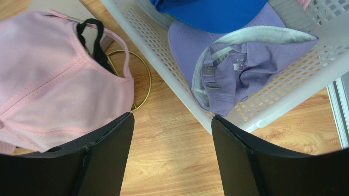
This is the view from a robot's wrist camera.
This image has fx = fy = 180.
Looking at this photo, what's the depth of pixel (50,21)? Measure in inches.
7.4 in
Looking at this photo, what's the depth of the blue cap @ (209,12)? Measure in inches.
10.9 in
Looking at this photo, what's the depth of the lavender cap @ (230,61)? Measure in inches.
11.7 in
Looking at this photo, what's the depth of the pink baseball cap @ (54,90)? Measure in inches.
6.8 in
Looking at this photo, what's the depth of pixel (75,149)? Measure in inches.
2.9 in
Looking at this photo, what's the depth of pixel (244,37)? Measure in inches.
10.9 in
